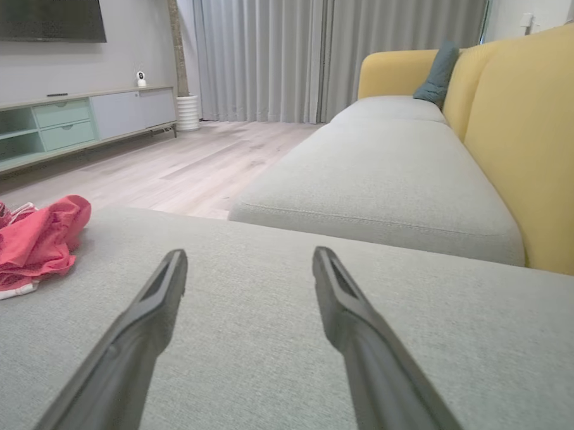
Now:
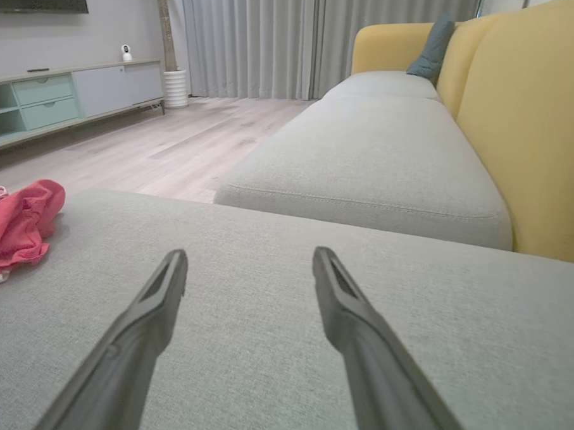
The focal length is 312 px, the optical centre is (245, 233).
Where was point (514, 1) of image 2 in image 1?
[517, 28]
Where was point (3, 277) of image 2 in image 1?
[33, 287]
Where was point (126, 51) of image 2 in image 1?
[141, 78]
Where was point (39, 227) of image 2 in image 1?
[66, 240]
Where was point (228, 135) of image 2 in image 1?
[237, 156]
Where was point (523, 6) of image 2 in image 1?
[526, 32]
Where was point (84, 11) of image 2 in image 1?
[102, 40]
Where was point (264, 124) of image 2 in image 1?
[273, 146]
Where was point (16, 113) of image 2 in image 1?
[35, 135]
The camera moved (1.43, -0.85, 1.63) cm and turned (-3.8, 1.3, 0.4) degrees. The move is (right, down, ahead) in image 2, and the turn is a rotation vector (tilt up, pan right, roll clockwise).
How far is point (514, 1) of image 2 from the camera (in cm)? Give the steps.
In image 1: (517, 28)
Lens distortion: too large to triangulate
Depth ≈ 172.6 cm
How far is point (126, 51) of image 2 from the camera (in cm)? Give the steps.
In image 1: (141, 78)
Lens distortion: small
Without the rotation = (141, 78) rotated by (3.8, -1.3, -0.4) degrees = (128, 51)
Parallax in x = 128 − 126 = 2 px, too small to triangulate
Depth ≈ 294.4 cm
